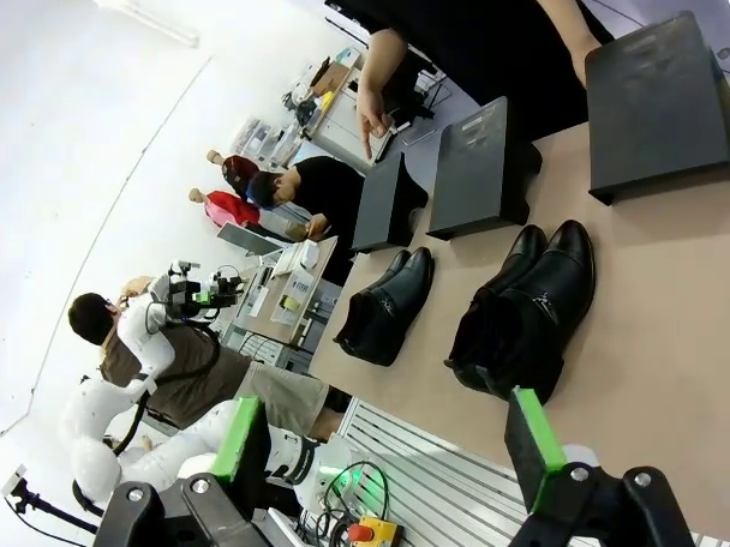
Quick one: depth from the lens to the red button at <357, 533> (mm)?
751 mm.
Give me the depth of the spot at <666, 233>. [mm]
453 mm.
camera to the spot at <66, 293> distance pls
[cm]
422.1 cm.
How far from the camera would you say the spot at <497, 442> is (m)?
0.544 m.
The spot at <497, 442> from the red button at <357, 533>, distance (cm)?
40.0 cm.
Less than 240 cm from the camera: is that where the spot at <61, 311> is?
No.
